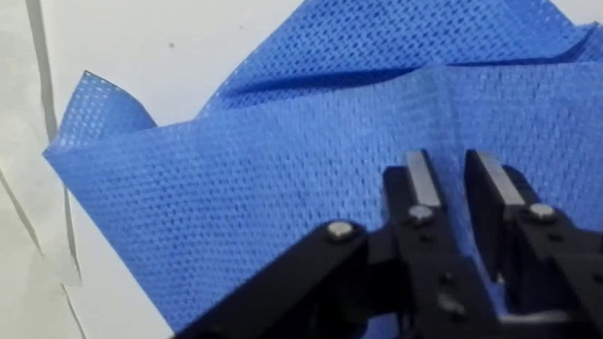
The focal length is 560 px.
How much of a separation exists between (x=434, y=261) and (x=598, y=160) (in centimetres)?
11.6

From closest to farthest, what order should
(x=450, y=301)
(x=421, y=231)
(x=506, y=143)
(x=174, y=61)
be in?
(x=450, y=301)
(x=421, y=231)
(x=506, y=143)
(x=174, y=61)

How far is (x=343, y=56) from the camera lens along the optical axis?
21.9 cm

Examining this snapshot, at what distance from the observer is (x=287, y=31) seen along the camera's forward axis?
0.222 metres

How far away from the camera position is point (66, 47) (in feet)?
0.864

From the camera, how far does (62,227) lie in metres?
0.317

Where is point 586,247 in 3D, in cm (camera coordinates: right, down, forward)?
(5.9, 1.6, 11.2)

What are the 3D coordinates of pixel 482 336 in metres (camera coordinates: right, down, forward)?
(0.027, 0.024, 0.082)

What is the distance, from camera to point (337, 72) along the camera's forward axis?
223 millimetres

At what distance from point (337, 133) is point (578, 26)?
0.099 meters

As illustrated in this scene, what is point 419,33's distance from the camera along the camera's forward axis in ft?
0.678

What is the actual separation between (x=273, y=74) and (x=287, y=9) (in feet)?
0.091

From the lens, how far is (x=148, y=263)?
0.798 ft

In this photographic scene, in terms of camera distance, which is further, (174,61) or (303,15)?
(174,61)

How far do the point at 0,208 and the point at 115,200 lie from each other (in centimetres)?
12.2

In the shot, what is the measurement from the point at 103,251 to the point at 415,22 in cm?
21.4

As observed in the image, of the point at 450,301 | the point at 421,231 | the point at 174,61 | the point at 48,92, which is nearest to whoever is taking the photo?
the point at 450,301

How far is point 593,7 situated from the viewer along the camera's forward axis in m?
0.195

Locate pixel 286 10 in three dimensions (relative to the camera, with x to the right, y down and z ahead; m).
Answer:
(-0.006, -0.066, 0.227)

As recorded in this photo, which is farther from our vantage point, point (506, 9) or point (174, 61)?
point (174, 61)

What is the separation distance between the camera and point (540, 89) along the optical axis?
181mm

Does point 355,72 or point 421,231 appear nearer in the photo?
point 421,231

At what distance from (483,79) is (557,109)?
0.027m
